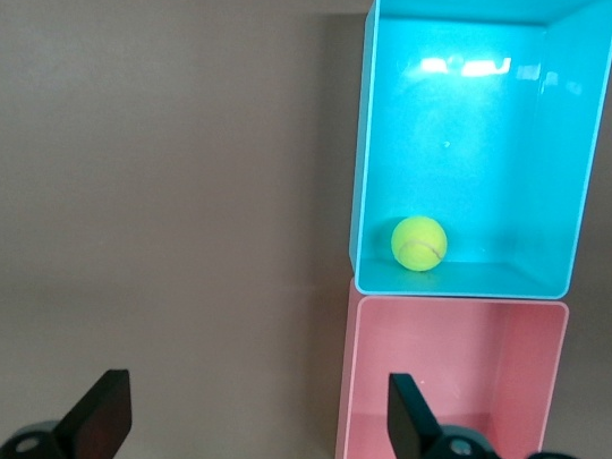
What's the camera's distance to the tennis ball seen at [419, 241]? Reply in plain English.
20.2 in.
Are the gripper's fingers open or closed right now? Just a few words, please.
Open, spread apart
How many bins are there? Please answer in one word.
Two
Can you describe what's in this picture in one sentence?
A blue bin with a tennis ball inside sits next to a pink bin on a grayish-brown surface, with two black gripper fingers at the bottom edge.
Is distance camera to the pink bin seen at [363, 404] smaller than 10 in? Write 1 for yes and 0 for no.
0
